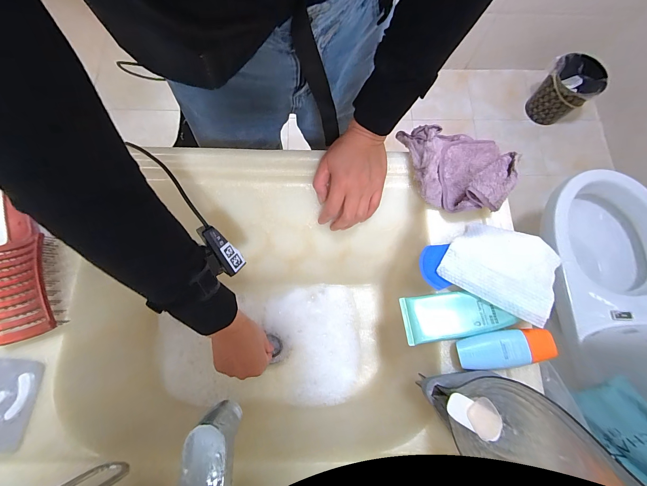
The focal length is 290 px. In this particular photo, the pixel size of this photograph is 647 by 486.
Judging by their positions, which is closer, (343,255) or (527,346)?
(527,346)

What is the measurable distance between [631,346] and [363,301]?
669mm

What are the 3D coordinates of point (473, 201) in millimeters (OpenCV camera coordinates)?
(196, -55, 375)

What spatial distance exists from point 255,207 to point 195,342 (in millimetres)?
250

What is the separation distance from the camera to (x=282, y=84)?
1.347 ft

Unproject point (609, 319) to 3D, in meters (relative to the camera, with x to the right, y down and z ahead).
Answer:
(0.770, 0.207, 0.770)

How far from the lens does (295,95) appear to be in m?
0.445

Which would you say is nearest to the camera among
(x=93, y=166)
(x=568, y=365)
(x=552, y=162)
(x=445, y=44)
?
(x=93, y=166)

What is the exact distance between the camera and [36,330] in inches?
12.72

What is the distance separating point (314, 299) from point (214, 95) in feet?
1.224

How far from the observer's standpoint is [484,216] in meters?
0.408

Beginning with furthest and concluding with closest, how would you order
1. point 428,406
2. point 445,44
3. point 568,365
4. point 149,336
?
point 568,365
point 149,336
point 428,406
point 445,44

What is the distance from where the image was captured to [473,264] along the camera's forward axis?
359mm

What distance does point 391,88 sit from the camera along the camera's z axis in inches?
13.79

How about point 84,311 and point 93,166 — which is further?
point 84,311

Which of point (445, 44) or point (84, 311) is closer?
point (445, 44)

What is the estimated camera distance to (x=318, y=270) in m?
0.501

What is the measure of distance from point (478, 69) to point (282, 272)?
1716 millimetres

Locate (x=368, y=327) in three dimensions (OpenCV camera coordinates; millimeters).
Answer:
(79, 149, 505)

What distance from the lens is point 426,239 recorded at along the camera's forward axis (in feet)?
1.352

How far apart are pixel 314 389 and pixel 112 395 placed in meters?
0.285

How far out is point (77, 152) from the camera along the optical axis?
0.219 meters
